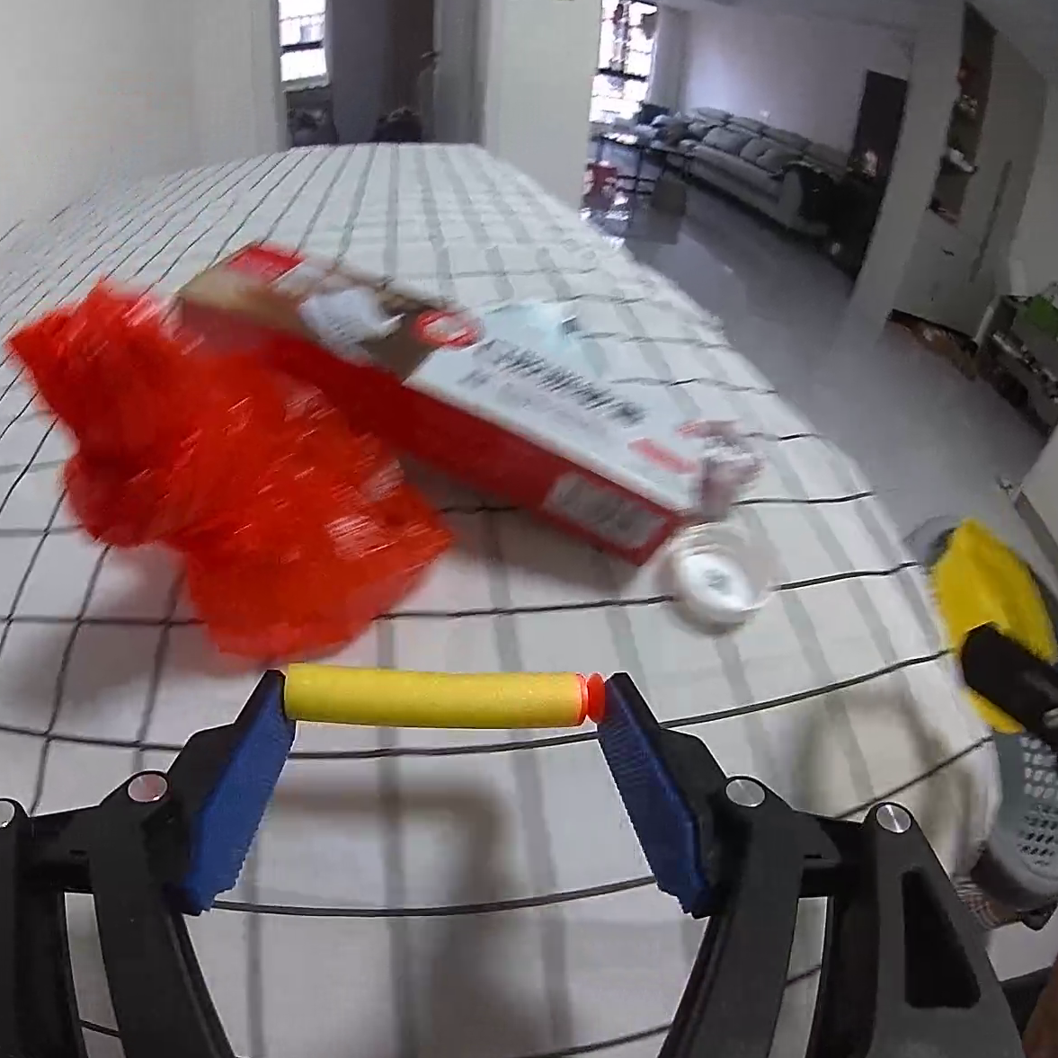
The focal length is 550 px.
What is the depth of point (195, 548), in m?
0.135
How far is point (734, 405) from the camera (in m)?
0.274
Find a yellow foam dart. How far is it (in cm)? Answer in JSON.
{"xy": [439, 698], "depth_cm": 11.1}
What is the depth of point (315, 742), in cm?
15.0
